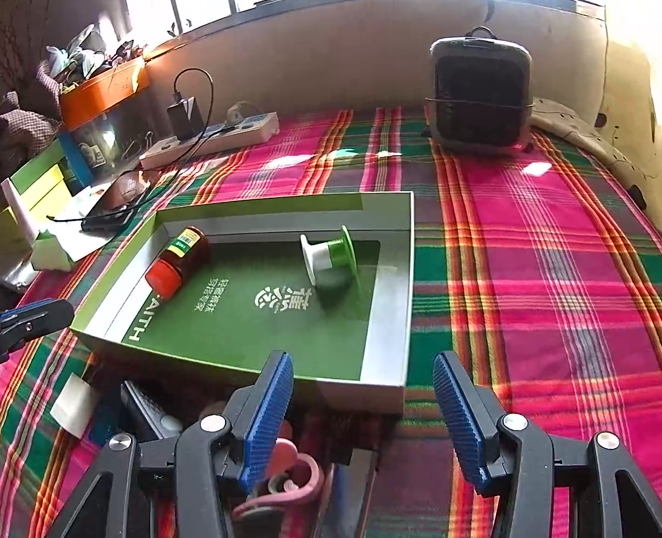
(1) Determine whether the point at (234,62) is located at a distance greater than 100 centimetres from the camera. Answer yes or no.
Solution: No.
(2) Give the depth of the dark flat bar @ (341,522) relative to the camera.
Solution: 11.0 centimetres.
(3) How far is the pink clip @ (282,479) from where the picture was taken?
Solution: 12.8 centimetres.
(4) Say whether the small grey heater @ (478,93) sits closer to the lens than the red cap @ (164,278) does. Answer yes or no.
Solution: No.
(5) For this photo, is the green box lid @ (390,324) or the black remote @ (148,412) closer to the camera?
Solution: The black remote.
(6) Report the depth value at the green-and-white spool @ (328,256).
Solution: 21.3 centimetres.
